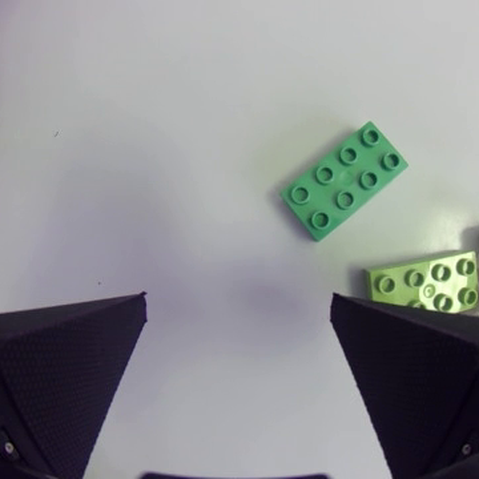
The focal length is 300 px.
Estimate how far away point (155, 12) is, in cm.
19.9
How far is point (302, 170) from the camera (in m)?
0.166
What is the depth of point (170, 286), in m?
0.179
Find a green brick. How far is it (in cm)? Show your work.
Pixel: (355, 170)
Opposite edges: (324, 157), (363, 204)
Apparent span = sqrt((363 - 324)^2 + (204 - 157)^2) = 61 px
True span: about 3.0 cm
Distance = focal length * true span / apparent span = 300 * 3.0 / 61 = 14.8 cm
